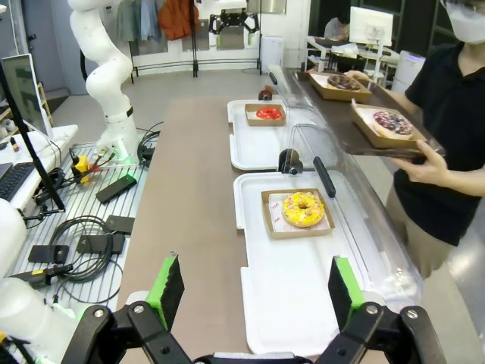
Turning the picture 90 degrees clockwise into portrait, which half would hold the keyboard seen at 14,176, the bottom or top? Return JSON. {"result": "top"}
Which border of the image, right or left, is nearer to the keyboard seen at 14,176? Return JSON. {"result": "left"}
